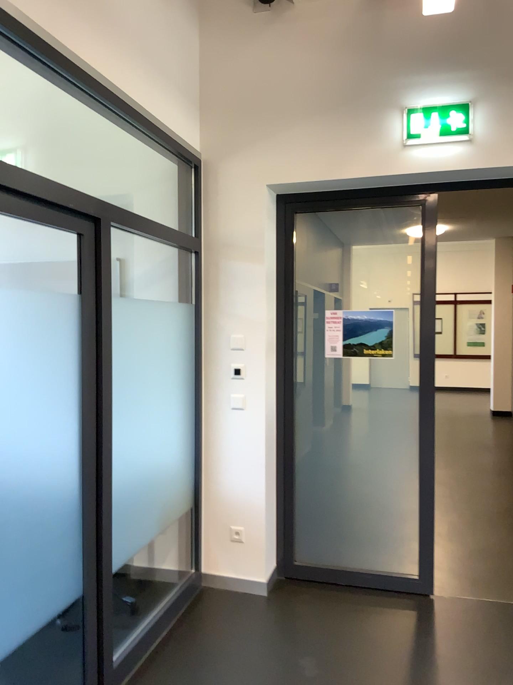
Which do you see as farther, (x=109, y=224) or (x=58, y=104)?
(x=58, y=104)

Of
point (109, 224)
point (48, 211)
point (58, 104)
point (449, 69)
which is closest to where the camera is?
point (48, 211)

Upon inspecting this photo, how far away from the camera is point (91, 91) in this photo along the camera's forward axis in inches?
92.0

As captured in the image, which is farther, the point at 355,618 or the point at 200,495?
the point at 200,495

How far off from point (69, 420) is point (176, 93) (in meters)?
1.92

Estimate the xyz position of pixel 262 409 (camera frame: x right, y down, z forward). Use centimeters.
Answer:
(4, 45, 345)

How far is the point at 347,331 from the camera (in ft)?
11.7

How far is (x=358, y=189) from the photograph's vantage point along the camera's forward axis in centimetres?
330

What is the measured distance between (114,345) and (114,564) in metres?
1.01

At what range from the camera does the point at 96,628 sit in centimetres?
239

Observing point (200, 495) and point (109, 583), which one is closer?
point (109, 583)

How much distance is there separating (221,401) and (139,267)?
99 centimetres

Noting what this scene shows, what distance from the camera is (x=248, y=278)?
3.44 meters

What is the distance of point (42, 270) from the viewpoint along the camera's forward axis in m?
3.80

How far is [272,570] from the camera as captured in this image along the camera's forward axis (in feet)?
11.5

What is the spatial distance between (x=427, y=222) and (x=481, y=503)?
2.73 meters

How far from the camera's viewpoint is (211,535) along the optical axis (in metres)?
3.53

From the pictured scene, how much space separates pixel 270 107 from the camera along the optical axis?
11.1 feet

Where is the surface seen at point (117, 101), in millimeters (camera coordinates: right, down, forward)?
(-602, -1017, 2490)

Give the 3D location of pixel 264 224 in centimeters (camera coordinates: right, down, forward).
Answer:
(5, -66, 340)

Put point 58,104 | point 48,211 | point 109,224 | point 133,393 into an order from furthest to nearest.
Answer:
1. point 58,104
2. point 133,393
3. point 109,224
4. point 48,211

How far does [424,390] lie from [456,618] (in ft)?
4.08

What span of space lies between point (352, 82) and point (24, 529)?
280cm
